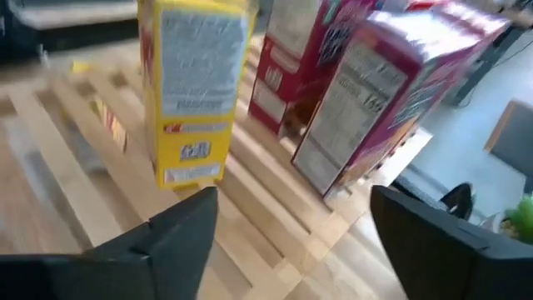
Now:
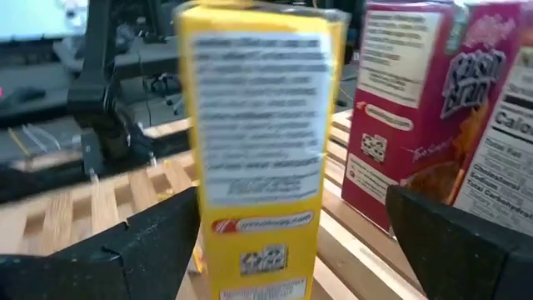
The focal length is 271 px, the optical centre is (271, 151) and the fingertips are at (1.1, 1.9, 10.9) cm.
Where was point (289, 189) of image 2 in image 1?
[214, 108]
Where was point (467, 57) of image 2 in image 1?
[337, 27]
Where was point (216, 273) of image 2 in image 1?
[163, 157]
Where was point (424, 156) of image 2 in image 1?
[303, 88]
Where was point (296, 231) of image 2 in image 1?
[216, 134]
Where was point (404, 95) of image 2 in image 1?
[295, 48]
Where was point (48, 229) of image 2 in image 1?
out of view
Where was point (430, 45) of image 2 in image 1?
[315, 17]
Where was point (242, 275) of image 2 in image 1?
[181, 159]
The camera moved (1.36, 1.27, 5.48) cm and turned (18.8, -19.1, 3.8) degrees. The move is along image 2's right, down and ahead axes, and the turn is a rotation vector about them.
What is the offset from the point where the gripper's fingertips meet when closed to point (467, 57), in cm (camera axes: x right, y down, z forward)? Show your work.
In image 1: (337, 27)
Lens distortion: small
Corrected for the turn = (337, 27) rotated by (-18.8, 19.1, -3.8) degrees = (427, 107)
Parallax in y = 107 − 57 = 50 px
Pixels from centre = 107 − 151 = -44 px
Depth = (focal length × move down − pixels from centre × move ahead) ÷ parallax = (271 × 1.27 − (-44) × 5.48) ÷ 50 = (344.17 − (-241.12)) ÷ 50 = 585.29 ÷ 50 = 11.7 cm
Right of the camera = (x − centre x) × depth ÷ focal length = (467 − 271) × 11.7 ÷ 271 = 8.5 cm
Down from the camera = (y − centre y) × depth ÷ focal length = (57 − 151) × 11.7 ÷ 271 = -4.1 cm
From the fingertips = (right, down, depth) − fingertips = (8.5, -4.1, 11.7) − (1.1, 1.9, 10.9) = (7.4, -6.0, 0.8) cm
Would closing now pinch that exact spot? no
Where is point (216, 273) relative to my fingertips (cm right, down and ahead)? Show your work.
In image 1: (163, 157)
Lens distortion: small
Corrected for the turn = (163, 157) rotated by (-18.8, 19.1, -3.8) degrees = (259, 251)
Parallax in x = 259 − 216 = 43 px
Pixels from centre = 259 − 271 = -12 px
Depth = (focal length × move right − pixels from centre × move ahead) ÷ parallax = (271 × 1.36 − (-12) × 5.48) ÷ 43 = (368.56 − (-65.76)) ÷ 43 = 434.32 ÷ 43 = 10.1 cm
Right of the camera = (x − centre x) × depth ÷ focal length = (216 − 271) × 10.1 ÷ 271 = -2.0 cm
Down from the camera = (y − centre y) × depth ÷ focal length = (273 − 151) × 10.1 ÷ 271 = 4.5 cm
From the fingertips = (right, down, depth) − fingertips = (-2.0, 4.5, 10.1) − (1.1, 1.9, 10.9) = (-3.1, 2.6, -0.8) cm
Would closing now pinch that exact spot? no
